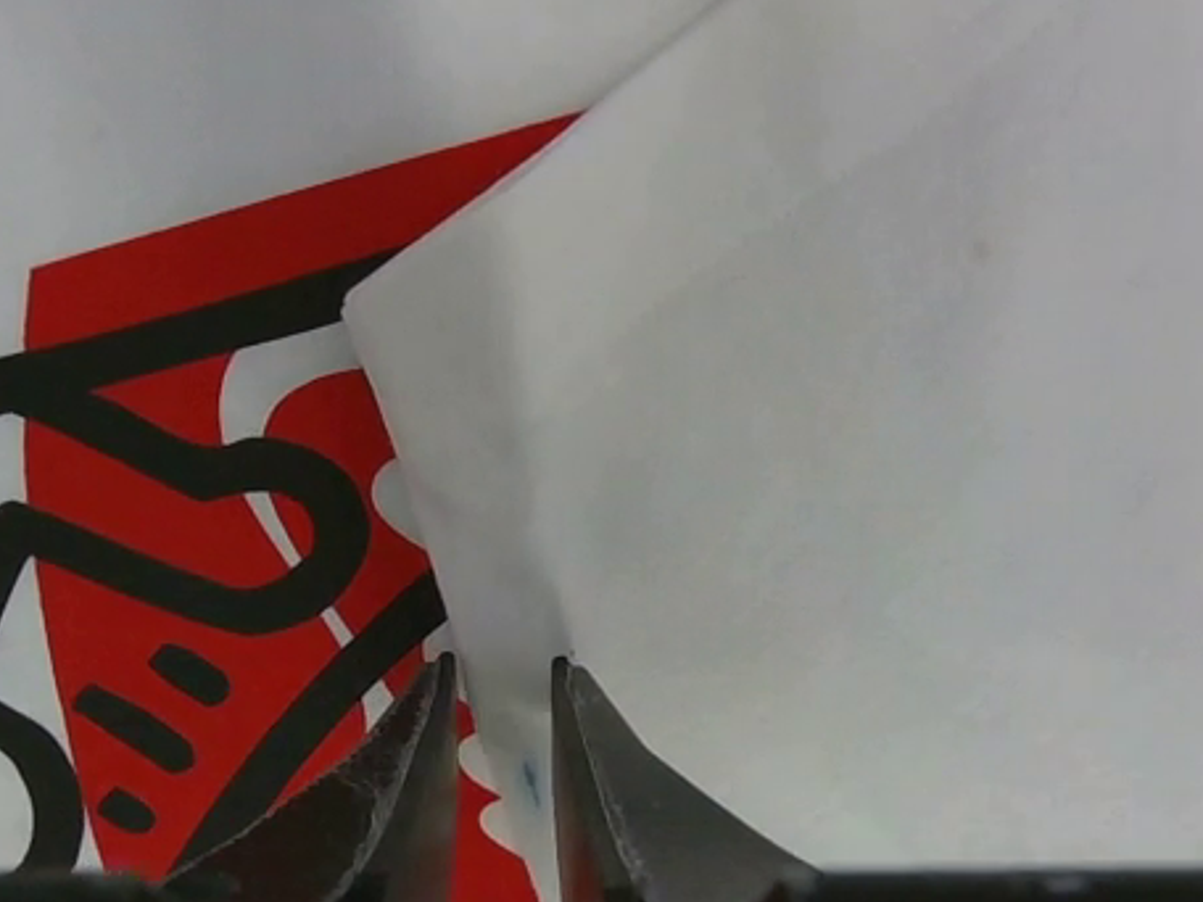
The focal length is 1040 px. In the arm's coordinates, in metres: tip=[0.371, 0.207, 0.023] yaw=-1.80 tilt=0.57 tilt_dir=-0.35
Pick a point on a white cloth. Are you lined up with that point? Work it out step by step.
White cloth: pixel (879, 396)
Going straight down, the gripper lands at: (497, 664)
Gap right in the picture ~ 0.055 m
Gap up in the picture ~ 0.040 m
Picture right, in the arm's axes = (cos(yaw), sin(yaw)) = (cos(-1.80), sin(-1.80)) = (-0.227, -0.974)
Picture up, in the arm's axes = (-sin(yaw), cos(yaw)) = (0.974, -0.227)
Move = gap right * picture right + gap up * picture up = 0.055 * (-0.227, -0.974) + 0.040 * (0.974, -0.227) = (0.026, -0.063) m
New position = tip + move = (0.371, 0.207) + (0.026, -0.063) = (0.397, 0.144) m
Length of the move = sqrt(0.026**2 + (-0.063)**2) = 0.068 m
Lined up (within 0.02 m)? 0.068 >= 0.02, so no
